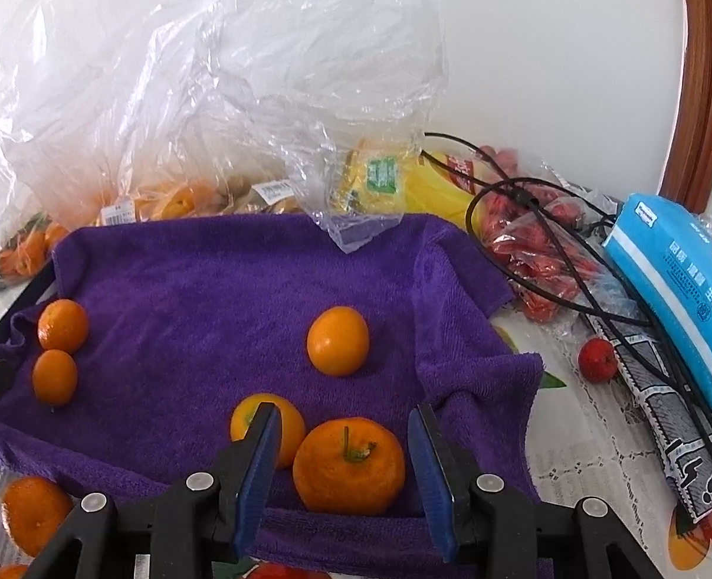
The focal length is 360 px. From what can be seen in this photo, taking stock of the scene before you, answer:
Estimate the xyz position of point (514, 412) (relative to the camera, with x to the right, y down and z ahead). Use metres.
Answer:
(0.070, 0.053, 0.143)

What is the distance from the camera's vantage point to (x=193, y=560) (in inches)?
1.83

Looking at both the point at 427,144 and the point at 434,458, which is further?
the point at 427,144

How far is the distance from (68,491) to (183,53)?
0.833 ft

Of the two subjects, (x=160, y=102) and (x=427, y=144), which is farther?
(x=427, y=144)

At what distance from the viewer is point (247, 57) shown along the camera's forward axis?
0.179 metres

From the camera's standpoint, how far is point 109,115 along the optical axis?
0.658 feet

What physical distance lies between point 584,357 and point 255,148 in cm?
28.0

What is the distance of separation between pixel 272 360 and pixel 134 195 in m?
0.202

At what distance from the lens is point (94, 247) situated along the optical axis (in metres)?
0.269

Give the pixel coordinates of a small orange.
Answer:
(290,428)

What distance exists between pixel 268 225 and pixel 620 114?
42.5cm

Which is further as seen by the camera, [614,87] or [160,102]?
[614,87]

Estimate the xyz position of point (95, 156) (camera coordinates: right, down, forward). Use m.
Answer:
(-0.212, -0.116, 0.228)

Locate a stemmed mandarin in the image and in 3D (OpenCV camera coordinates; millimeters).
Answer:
(349, 464), at (-2, 61, 116)

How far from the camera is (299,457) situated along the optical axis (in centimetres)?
12.3

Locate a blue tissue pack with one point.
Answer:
(693, 297)

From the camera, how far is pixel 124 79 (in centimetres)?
17.8

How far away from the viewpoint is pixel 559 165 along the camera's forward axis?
1.214 feet

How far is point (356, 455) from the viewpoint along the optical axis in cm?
11.7
